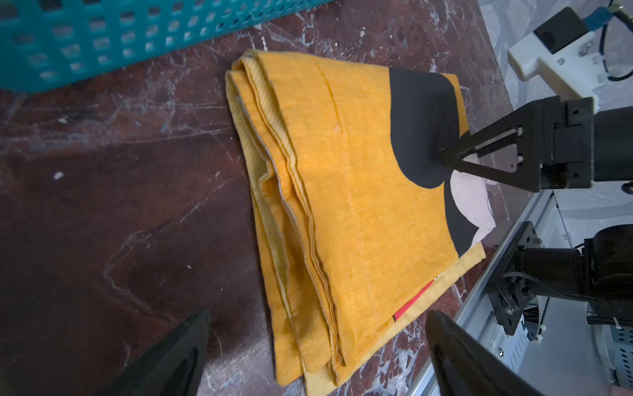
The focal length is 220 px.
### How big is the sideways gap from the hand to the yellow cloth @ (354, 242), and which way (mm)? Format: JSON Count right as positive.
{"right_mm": 29}

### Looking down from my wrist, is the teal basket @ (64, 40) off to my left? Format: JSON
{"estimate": true}

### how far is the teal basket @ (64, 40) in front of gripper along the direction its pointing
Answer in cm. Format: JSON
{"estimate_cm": 3.7}

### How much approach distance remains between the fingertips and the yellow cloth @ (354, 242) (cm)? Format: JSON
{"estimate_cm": 7.0}

